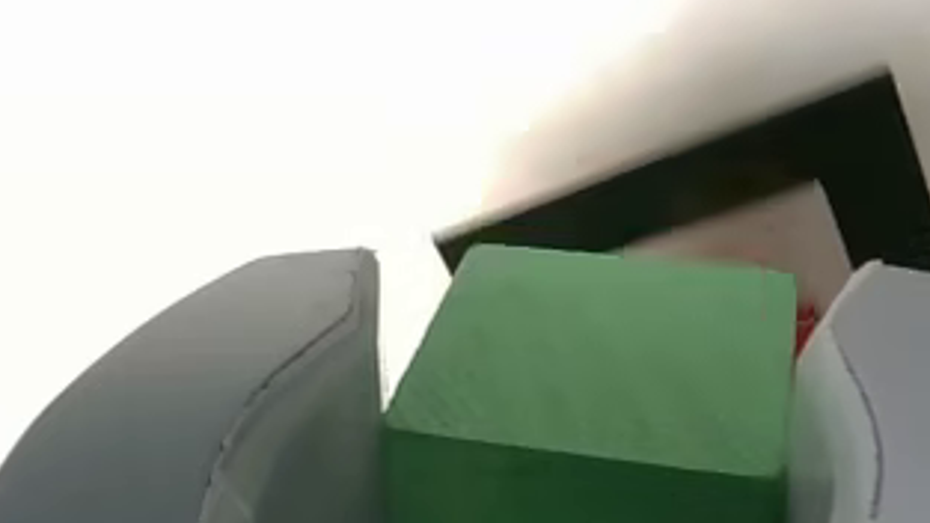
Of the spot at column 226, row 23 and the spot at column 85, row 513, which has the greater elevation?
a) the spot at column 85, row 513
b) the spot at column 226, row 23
a) the spot at column 85, row 513
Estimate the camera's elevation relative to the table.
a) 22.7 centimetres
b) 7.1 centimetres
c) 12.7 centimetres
a) 22.7 centimetres
